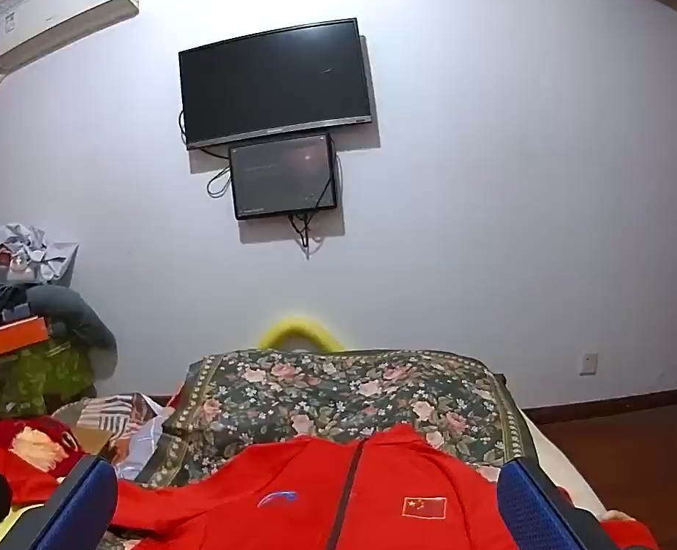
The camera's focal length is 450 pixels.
| camera range to pixel column 23, row 368 (feet) | 4.4 |
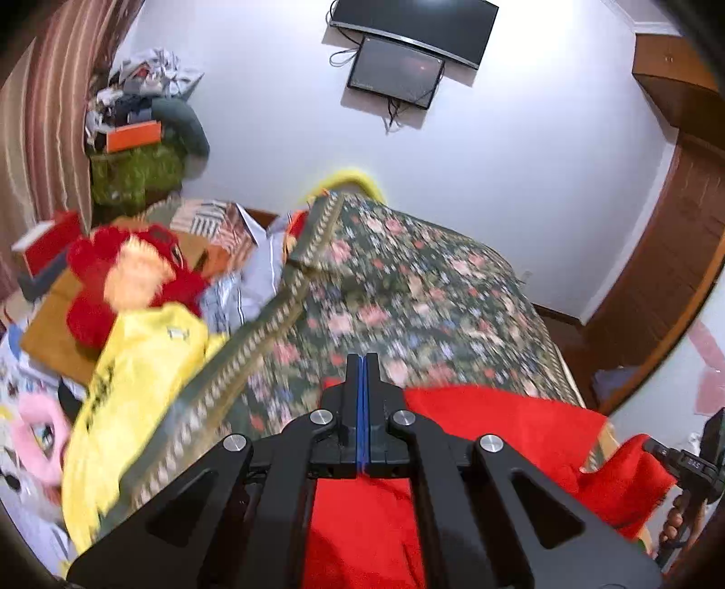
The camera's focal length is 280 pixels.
| camera range to pixel column 300, row 243 (feet) | 1.8 |
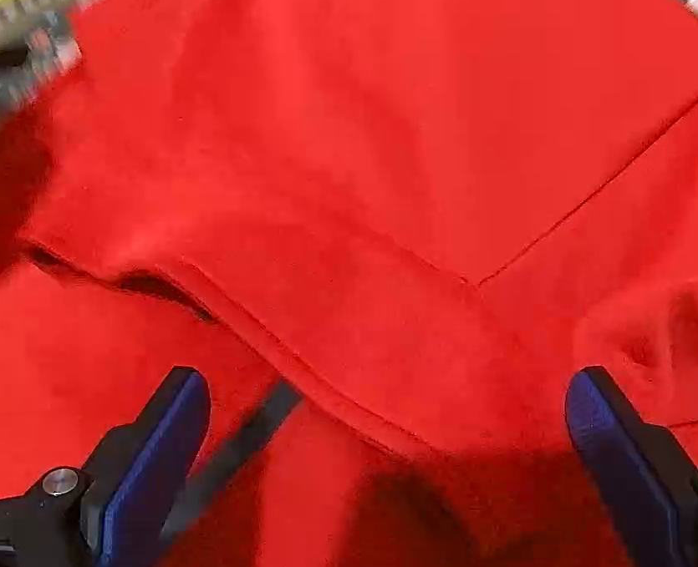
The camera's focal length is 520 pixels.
| camera range to pixel column 251, row 156 (feet) | 0.6 |
